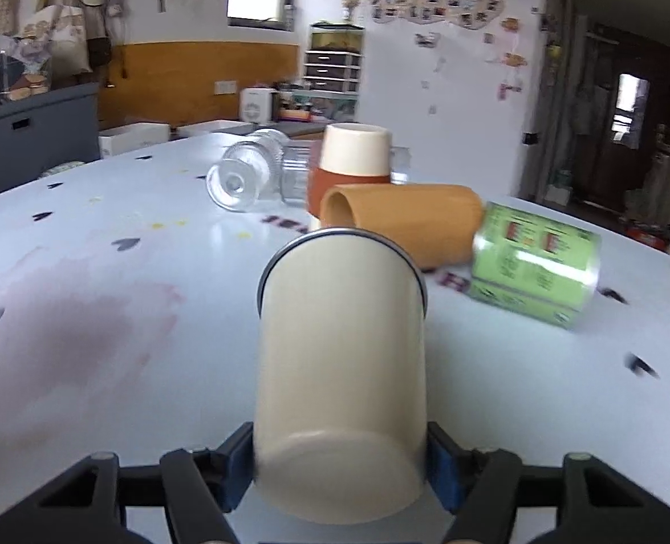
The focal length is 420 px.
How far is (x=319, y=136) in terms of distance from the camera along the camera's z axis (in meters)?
2.348

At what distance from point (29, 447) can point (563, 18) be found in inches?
134.03

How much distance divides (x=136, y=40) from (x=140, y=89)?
0.275 m

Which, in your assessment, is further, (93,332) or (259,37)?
(259,37)

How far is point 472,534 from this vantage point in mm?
56

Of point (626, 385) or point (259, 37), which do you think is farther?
point (259, 37)

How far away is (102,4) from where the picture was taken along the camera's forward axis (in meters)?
1.504

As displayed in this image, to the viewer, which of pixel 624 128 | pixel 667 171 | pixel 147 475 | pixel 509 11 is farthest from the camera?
pixel 624 128

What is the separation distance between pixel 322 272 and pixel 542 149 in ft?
10.150

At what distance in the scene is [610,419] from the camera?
20.6 centimetres

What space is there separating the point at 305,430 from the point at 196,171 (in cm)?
58.2

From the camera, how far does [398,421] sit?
10.7cm

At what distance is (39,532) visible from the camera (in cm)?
4.8

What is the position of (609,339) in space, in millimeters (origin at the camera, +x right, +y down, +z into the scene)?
(216, 47, 283)

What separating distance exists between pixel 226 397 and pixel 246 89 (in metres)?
2.464

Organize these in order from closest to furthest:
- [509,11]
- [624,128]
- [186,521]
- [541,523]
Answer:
[186,521] < [541,523] < [509,11] < [624,128]

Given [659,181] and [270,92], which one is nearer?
[270,92]

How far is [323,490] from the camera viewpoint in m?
0.107

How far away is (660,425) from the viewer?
198 mm

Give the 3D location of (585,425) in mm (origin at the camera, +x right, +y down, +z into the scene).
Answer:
(145, 84, 202)

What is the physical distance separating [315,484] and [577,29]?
13.862 ft

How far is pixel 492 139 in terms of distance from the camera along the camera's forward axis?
227.2 cm

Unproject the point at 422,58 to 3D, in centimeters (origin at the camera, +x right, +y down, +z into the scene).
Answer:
(51.9, -131.8, 233.3)
